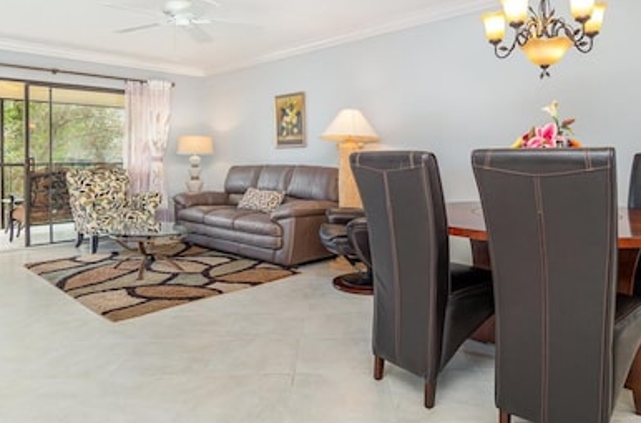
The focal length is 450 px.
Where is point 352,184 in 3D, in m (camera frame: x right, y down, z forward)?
(0.32, -0.26, 4.18)

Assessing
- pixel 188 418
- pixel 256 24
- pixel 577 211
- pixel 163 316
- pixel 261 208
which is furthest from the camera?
pixel 261 208

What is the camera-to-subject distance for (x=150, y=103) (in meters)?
6.15

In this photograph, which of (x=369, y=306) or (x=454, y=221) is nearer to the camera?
(x=454, y=221)

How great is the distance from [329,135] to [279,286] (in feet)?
4.62

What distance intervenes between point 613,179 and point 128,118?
594 centimetres

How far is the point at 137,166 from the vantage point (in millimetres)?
6095

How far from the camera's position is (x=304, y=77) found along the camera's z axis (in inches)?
206

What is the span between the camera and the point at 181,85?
6.55 metres

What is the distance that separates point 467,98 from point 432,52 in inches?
23.0

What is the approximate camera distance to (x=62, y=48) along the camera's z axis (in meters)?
5.43

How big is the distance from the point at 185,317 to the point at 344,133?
202 cm

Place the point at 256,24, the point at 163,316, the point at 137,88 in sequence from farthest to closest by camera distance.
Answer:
the point at 137,88, the point at 256,24, the point at 163,316

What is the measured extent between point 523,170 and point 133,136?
568 centimetres

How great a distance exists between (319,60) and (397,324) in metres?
3.74

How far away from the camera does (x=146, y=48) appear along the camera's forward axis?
5.43 metres

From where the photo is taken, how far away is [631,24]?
8.92 ft

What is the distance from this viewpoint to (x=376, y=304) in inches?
85.1

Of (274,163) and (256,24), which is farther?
(274,163)

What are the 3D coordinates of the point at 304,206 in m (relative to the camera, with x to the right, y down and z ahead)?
(-0.13, -0.07, 4.35)

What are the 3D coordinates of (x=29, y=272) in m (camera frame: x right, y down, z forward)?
(-2.58, 0.51, 4.43)

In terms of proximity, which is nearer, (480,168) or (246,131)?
(480,168)

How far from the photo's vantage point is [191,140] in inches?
244
